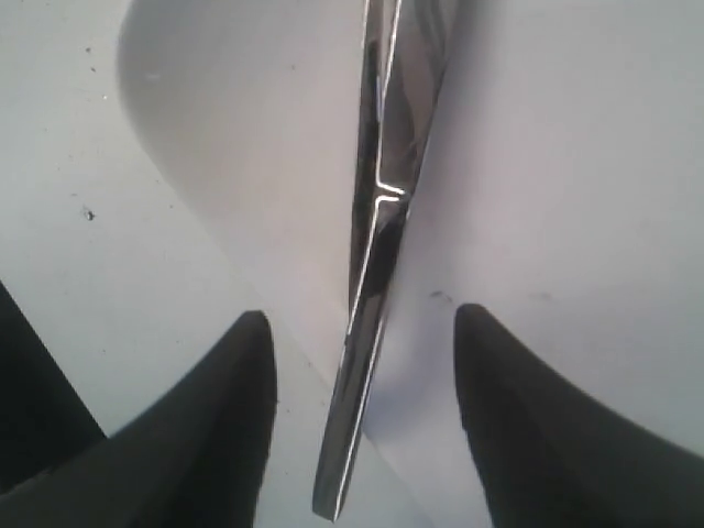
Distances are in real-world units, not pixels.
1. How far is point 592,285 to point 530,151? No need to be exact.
About 41 millimeters.
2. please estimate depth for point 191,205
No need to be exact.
About 195 millimeters.
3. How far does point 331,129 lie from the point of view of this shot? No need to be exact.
About 166 millimeters.
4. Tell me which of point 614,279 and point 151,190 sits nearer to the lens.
Point 614,279.
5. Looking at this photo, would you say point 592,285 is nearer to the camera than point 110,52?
Yep.
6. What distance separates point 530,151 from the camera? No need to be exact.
About 150 millimeters.
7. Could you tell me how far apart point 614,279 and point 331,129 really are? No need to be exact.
About 92 millimeters.
